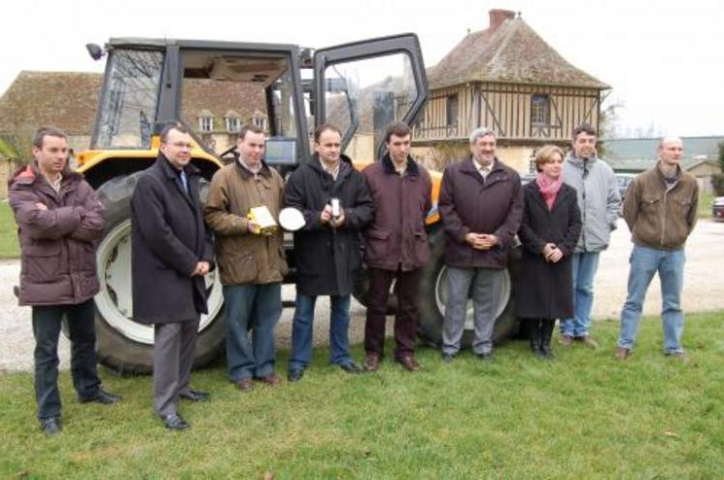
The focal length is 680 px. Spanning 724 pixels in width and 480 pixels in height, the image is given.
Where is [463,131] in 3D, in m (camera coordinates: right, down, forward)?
(4.01, -4.30, 27.11)

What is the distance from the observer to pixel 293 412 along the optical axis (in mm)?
4216

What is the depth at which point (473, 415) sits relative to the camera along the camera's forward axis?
4.18 metres

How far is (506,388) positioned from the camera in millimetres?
4692

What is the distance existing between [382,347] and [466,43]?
88.2 ft

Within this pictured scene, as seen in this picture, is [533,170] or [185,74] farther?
[533,170]

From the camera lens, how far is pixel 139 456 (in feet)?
11.8

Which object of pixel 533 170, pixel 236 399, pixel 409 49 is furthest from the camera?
pixel 533 170

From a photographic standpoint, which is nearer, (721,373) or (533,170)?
(721,373)

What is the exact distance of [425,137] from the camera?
28.9 meters

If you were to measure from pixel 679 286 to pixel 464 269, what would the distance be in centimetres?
173

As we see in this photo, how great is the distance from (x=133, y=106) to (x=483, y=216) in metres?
2.75

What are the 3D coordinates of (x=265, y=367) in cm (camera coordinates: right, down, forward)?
(-67, 89, 478)

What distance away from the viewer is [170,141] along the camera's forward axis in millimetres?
3972

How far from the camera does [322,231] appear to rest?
4.75 metres

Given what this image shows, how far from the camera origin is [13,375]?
4993 mm

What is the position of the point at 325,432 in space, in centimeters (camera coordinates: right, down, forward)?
(-21, 110, 391)

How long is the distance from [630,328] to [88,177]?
14.2ft

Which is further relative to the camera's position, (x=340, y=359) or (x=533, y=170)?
(x=533, y=170)

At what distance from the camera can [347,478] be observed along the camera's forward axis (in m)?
3.38

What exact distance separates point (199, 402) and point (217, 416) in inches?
11.2

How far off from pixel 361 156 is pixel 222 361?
196 cm

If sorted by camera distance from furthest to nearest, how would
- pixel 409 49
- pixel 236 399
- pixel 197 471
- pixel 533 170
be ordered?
pixel 533 170, pixel 409 49, pixel 236 399, pixel 197 471
